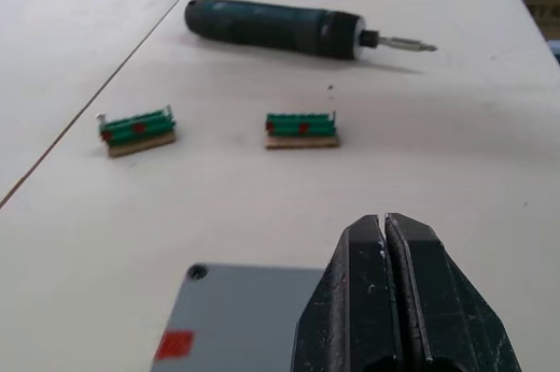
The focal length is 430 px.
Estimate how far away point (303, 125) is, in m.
0.289
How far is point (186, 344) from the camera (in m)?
0.135
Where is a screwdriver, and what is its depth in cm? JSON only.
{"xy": [333, 33], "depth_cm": 35.8}
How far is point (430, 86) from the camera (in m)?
0.351
